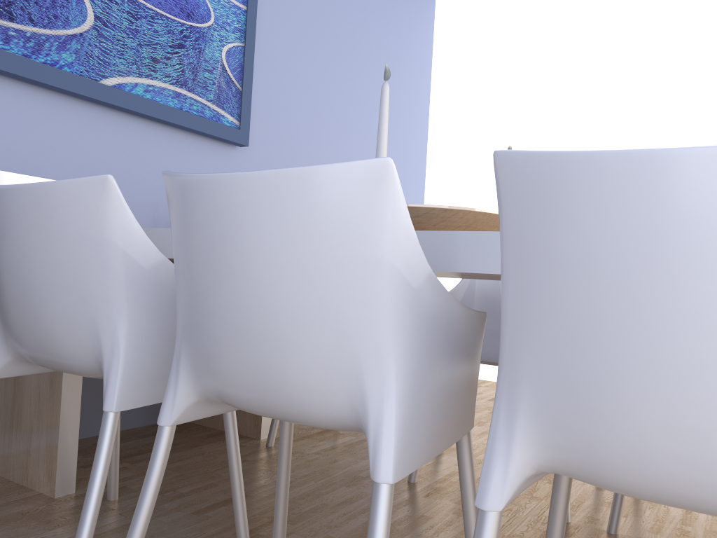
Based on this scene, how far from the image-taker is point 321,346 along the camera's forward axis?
2.80 ft

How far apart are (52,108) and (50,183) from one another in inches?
44.4

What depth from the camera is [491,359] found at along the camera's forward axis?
1966mm

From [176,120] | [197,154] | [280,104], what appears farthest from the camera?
[280,104]

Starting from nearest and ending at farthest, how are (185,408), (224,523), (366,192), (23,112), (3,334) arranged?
1. (366,192)
2. (185,408)
3. (3,334)
4. (224,523)
5. (23,112)

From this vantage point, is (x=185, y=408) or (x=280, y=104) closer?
(x=185, y=408)

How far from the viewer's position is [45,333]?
120 centimetres

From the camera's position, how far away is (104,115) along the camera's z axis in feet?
7.37

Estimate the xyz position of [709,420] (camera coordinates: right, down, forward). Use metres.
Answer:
(0.34, 0.15, 0.59)

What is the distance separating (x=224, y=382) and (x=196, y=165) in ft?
6.01

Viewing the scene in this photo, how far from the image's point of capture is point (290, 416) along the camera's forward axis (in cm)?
93

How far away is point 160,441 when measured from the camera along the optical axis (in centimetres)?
104

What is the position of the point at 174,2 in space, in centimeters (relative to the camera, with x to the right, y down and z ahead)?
(-71, -103, 241)

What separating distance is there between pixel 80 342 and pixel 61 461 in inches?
26.6

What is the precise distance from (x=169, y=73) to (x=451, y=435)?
6.39 feet

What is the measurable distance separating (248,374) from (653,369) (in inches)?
21.8

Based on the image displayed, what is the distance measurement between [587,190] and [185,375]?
2.33ft

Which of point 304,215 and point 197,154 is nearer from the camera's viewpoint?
point 304,215

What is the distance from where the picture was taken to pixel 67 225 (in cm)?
113

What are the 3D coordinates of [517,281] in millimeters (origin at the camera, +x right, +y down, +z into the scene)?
(184, 14, 717)

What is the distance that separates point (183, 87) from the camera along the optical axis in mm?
2459

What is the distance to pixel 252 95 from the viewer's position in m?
2.90

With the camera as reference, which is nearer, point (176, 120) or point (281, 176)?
point (281, 176)
